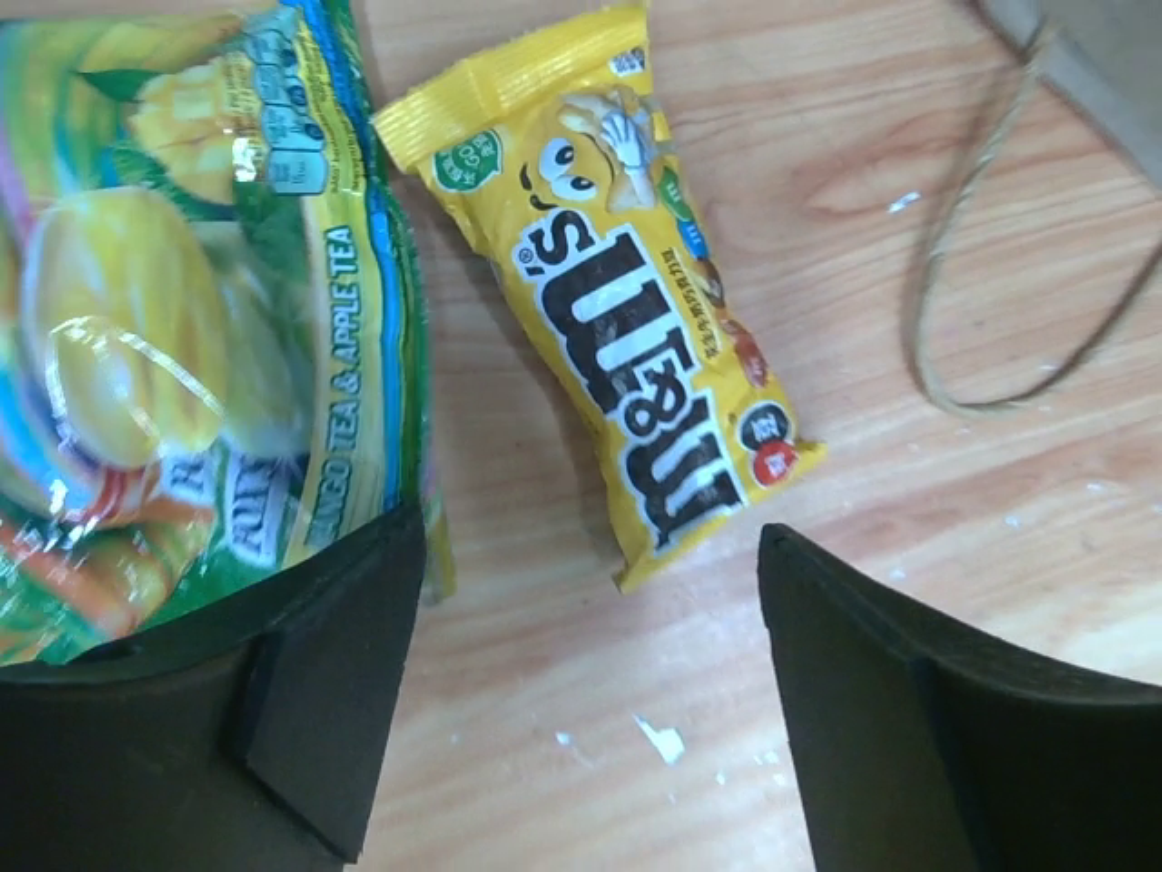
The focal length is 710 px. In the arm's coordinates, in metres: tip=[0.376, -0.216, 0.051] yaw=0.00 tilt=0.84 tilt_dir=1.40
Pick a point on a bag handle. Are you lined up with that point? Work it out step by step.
Bag handle: pixel (1017, 255)
Spot straight below the gripper: (566, 509)
Gap right in the picture ~ 0.126 m
Gap up in the picture ~ 0.071 m
Picture right, in the arm's axes = (cos(yaw), sin(yaw)) = (cos(0.00), sin(0.00)) = (1.000, 0.000)
Picture up, in the arm's axes = (-sin(yaw), cos(yaw)) = (0.000, 1.000)
Move = gap right * picture right + gap up * picture up = 0.126 * (1.000, 0.000) + 0.071 * (0.000, 1.000) = (0.126, 0.071) m
Goal = tip + move = (0.376, -0.216) + (0.126, 0.071) = (0.502, -0.145) m
Distance to move = sqrt(0.126**2 + 0.071**2) = 0.145 m
Lined up (within 0.02 m)? 0.145 >= 0.02, so no
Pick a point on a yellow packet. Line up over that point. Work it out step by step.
Yellow packet: pixel (618, 311)
Spot straight below the gripper: (566, 509)
Gap right in the picture ~ 0.006 m
Gap up in the picture ~ 0.046 m
Picture right, in the arm's axes = (cos(yaw), sin(yaw)) = (cos(0.00), sin(0.00)) = (1.000, 0.000)
Picture up, in the arm's axes = (-sin(yaw), cos(yaw)) = (0.000, 1.000)
Move = gap right * picture right + gap up * picture up = 0.006 * (1.000, 0.000) + 0.046 * (0.000, 1.000) = (0.006, 0.046) m
Goal = tip + move = (0.376, -0.216) + (0.006, 0.046) = (0.382, -0.170) m
Distance to move = sqrt(0.006**2 + 0.046**2) = 0.046 m
Lined up before the move (within 0.02 m)? 0.046 >= 0.02, so no
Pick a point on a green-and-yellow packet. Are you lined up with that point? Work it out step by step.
Green-and-yellow packet: pixel (200, 327)
Spot straight below the gripper: (566, 509)
Gap right in the picture ~ -0.075 m
Gap up in the picture ~ 0.039 m
Picture right, in the arm's axes = (cos(yaw), sin(yaw)) = (cos(0.00), sin(0.00)) = (1.000, 0.000)
Picture up, in the arm's axes = (-sin(yaw), cos(yaw)) = (0.000, 1.000)
Move = gap right * picture right + gap up * picture up = -0.075 * (1.000, 0.000) + 0.039 * (0.000, 1.000) = (-0.075, 0.039) m
Goal = tip + move = (0.376, -0.216) + (-0.075, 0.039) = (0.301, -0.177) m
Distance to move = sqrt((-0.075)**2 + 0.039**2) = 0.085 m
Lined up (within 0.02 m)? 0.085 >= 0.02, so no
